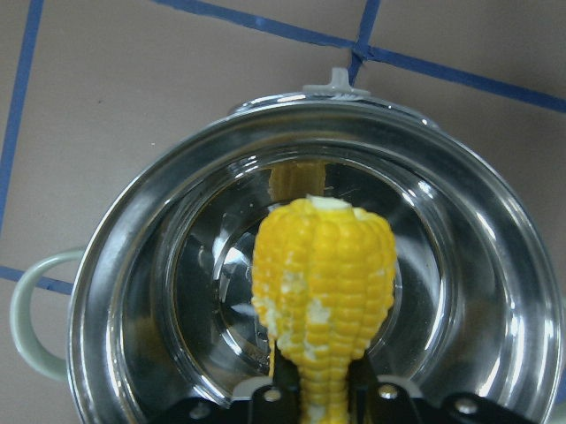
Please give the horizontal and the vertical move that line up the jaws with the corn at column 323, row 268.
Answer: Right 0.0 centimeters, up 4.2 centimeters
